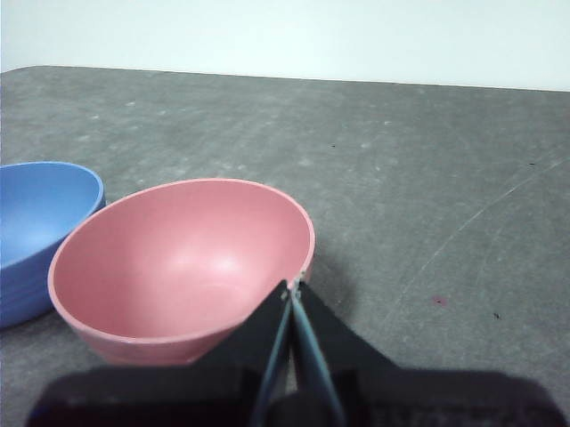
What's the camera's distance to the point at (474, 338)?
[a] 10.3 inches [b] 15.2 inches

a

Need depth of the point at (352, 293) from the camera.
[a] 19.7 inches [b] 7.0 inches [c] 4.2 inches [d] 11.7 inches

d

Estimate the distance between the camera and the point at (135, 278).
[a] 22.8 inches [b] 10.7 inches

b

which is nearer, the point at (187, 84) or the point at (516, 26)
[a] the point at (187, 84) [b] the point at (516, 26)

b

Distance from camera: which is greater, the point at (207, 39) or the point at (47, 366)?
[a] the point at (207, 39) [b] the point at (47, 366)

a

